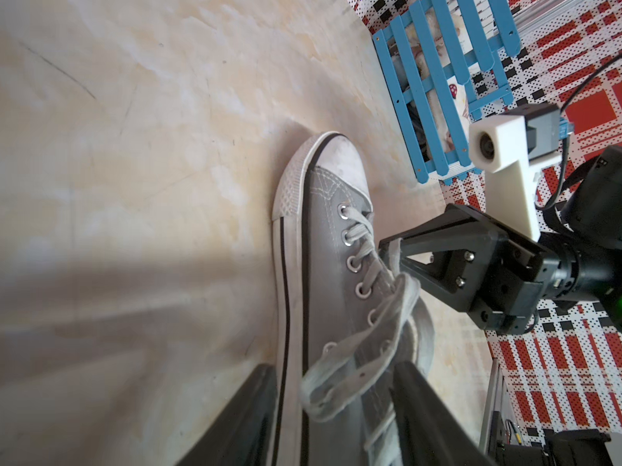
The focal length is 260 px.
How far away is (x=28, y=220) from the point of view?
9.1 cm

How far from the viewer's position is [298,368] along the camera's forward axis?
0.129 m

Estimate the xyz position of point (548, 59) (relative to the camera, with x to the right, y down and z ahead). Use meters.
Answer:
(0.576, -0.394, 0.583)

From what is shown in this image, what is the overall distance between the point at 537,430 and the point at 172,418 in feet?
2.873

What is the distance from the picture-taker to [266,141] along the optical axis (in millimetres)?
189

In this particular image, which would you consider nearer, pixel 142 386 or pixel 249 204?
pixel 142 386

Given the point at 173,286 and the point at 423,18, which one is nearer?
the point at 173,286

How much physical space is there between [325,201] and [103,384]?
12.3 centimetres

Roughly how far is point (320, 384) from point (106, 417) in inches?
2.93

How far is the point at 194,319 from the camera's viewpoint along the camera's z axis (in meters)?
0.121

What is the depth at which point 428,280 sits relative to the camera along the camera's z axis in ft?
0.667

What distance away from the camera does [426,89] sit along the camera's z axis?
0.466m

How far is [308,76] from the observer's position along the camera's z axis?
0.865 feet

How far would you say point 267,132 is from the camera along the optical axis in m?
0.191

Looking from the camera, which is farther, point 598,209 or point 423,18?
point 423,18

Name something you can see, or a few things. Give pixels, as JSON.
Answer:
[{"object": "laces", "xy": [366, 252]}]

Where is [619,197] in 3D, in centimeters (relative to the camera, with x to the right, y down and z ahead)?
(22.5, -2.4, 17.2)

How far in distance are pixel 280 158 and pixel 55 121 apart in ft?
0.384
